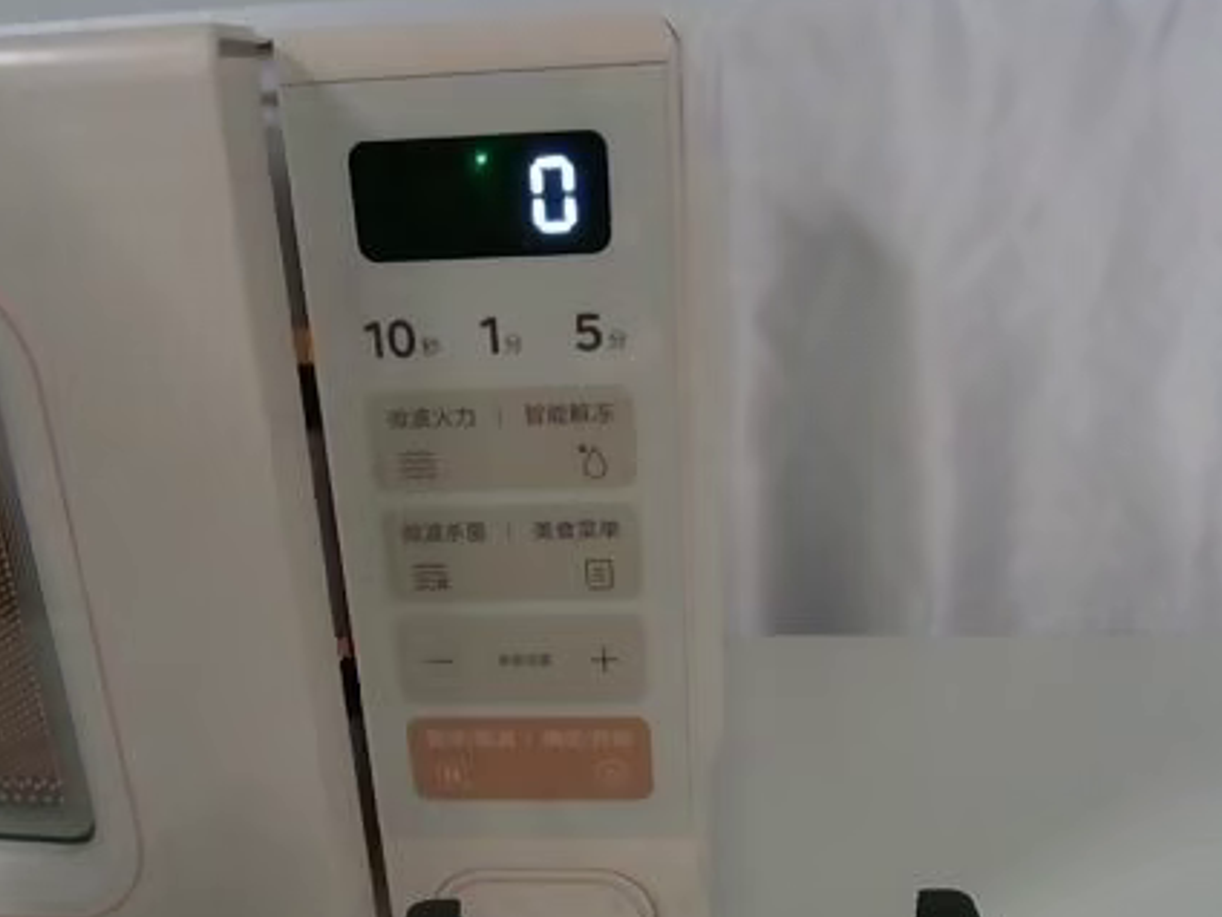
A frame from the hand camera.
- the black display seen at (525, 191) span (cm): 5.2
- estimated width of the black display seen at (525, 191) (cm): 2.4
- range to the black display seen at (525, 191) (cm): 22.9
